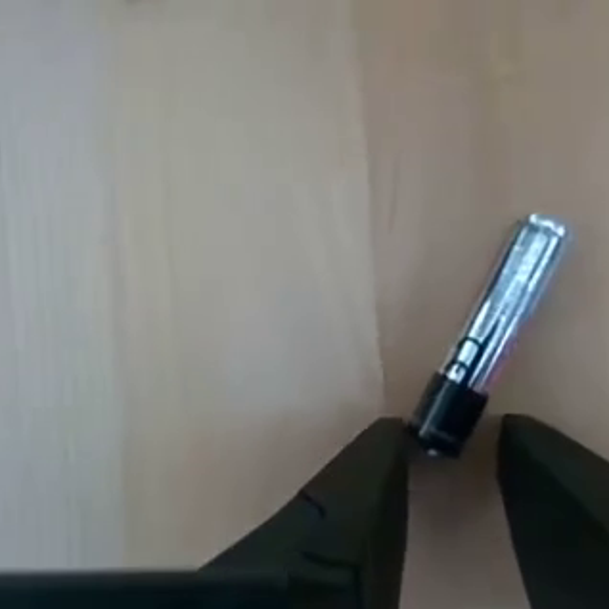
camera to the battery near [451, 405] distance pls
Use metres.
0.097m
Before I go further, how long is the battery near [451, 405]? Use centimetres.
4.2cm
